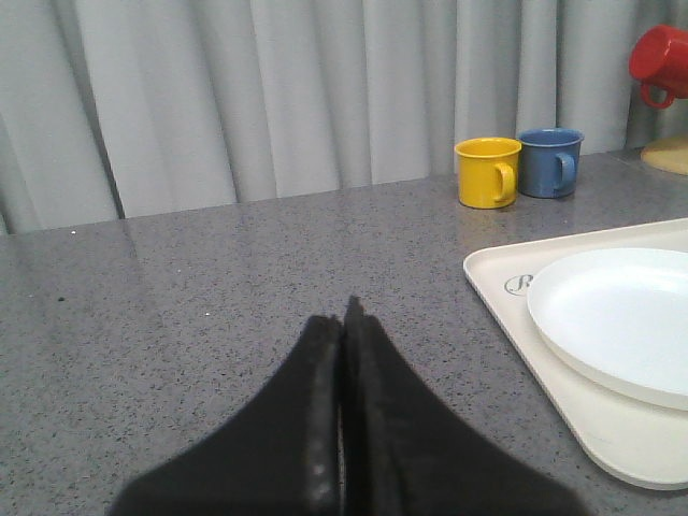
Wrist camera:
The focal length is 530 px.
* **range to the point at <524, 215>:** 0.607 metres
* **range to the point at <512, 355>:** 0.386 metres
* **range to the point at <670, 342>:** 0.375 metres
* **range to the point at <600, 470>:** 0.291 metres
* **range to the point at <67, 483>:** 0.319 metres
